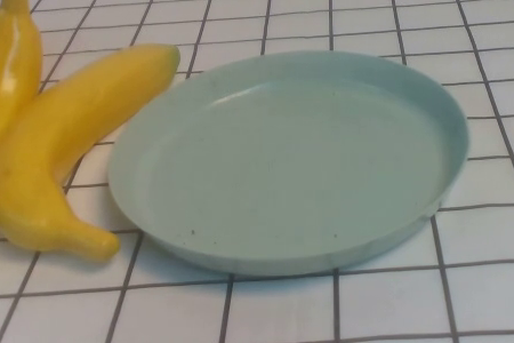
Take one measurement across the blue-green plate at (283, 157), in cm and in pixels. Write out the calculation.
Physical size ≈ 18.3 cm
Edges: (113, 196), (467, 132)
Apparent size = √((467 − 113)² + (196 − 132)²) = 360 px
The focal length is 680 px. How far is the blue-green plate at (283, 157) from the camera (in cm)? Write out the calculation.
Depth = focal length × physical size / apparent size = 680 × 18.3 / 360 = 34.6 cm
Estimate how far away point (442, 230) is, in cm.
33.2
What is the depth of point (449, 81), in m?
0.44
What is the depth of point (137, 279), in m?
0.31
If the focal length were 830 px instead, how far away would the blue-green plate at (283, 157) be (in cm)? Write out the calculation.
Depth = focal length × physical size / apparent size = 830 × 18.3 / 360 = 42.2 cm
